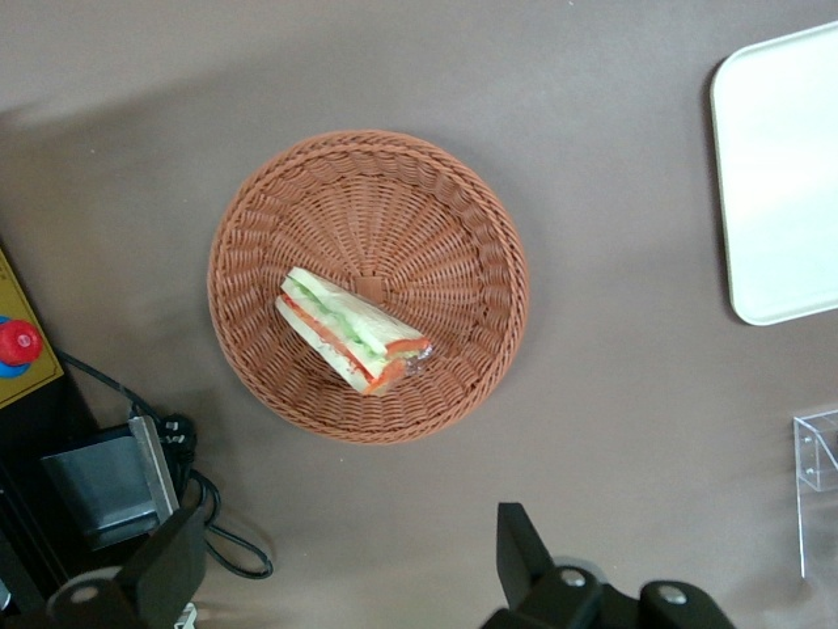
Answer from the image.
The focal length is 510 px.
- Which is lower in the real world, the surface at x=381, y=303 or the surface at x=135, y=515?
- the surface at x=381, y=303
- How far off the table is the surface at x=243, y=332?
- 3.9 cm
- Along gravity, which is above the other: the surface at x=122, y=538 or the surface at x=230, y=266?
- the surface at x=122, y=538
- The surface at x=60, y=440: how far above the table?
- 4.7 cm
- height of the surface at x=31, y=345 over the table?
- 5.3 cm
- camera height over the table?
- 50.6 cm
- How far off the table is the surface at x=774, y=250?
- 0.0 cm
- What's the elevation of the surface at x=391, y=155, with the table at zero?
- 4.8 cm
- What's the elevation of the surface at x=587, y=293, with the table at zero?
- 0.0 cm
